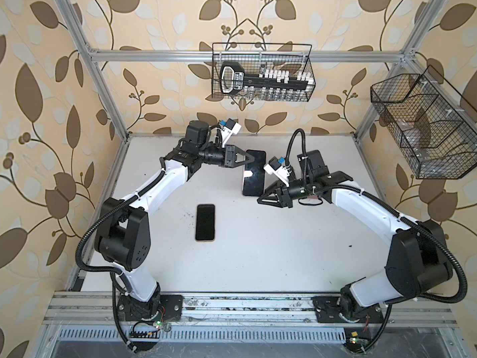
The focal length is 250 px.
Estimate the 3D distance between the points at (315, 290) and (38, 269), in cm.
84.1
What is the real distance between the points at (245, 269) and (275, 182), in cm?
31.9
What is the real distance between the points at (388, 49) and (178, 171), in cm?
90.9
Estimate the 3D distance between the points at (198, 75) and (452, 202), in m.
0.963
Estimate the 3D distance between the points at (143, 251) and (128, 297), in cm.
24.7
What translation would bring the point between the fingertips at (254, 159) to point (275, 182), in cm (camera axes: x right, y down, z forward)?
6.9, 7.2, 1.1
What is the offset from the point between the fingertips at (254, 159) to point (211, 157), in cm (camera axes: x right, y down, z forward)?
-12.9, -0.7, -4.6
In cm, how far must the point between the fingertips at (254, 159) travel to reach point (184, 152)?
21.9
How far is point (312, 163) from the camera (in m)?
0.684
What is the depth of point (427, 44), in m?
0.858
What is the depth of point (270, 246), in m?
0.887
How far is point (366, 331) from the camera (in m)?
0.718
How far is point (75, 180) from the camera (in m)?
0.886
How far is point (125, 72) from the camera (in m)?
1.010
